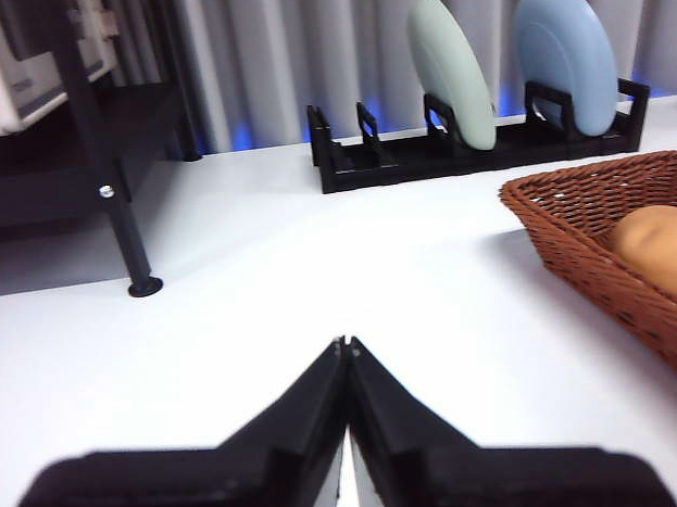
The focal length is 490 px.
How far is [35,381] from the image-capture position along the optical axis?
0.34 m

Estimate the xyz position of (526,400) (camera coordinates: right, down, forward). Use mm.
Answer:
(109, 85, 285)

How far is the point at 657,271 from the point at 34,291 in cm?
48.0

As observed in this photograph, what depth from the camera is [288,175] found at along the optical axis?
652 mm

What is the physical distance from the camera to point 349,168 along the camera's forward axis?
1.947 ft

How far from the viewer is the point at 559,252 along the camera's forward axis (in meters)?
0.36

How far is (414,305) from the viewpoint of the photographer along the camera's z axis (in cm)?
37.4

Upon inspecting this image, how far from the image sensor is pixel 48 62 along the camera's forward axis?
424 millimetres

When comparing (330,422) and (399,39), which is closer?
(330,422)

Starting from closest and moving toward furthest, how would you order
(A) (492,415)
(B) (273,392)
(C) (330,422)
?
(C) (330,422)
(A) (492,415)
(B) (273,392)

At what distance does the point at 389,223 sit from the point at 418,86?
346 mm

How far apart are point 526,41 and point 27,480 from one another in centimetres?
67.0

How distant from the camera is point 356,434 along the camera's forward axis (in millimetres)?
103

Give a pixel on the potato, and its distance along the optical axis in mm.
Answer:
[655,244], 293 mm

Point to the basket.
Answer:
(583,226)

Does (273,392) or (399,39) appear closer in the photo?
(273,392)

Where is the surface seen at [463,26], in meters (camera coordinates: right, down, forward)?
(0.185, -0.336, 0.731)

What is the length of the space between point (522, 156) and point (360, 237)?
10.06 inches

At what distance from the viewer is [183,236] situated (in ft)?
1.69
